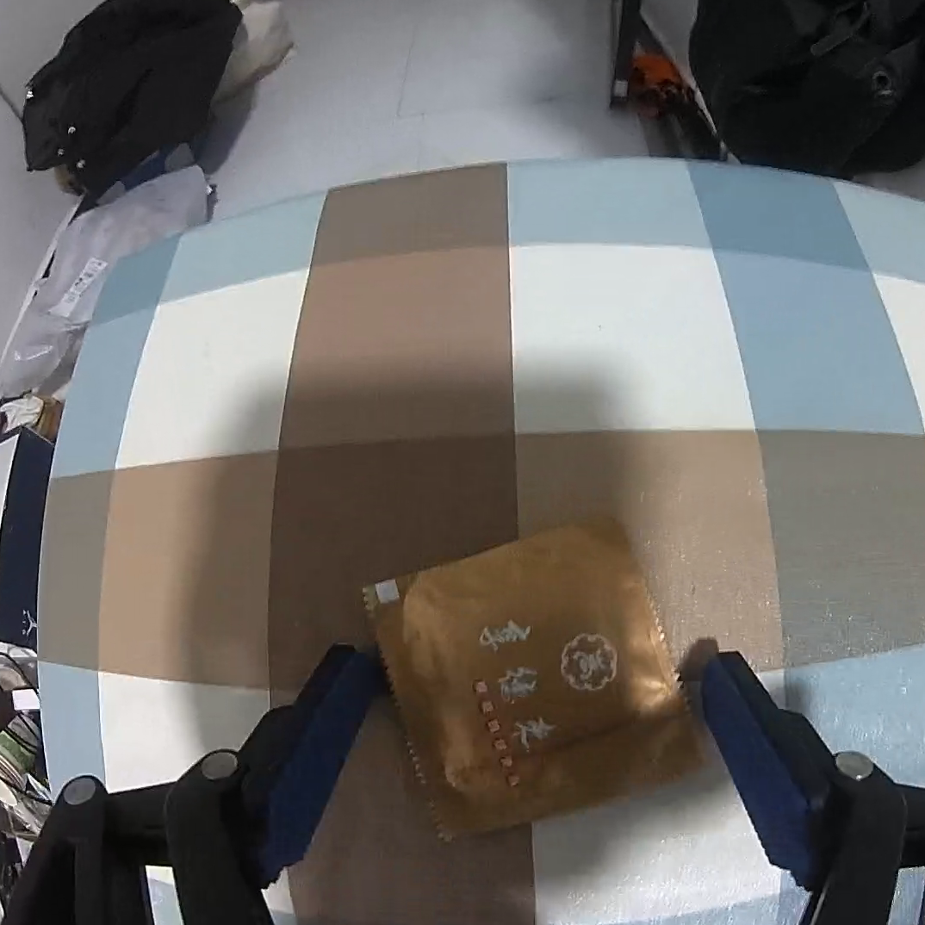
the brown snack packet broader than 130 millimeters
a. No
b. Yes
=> a. No
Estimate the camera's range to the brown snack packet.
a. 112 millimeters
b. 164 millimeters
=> a. 112 millimeters
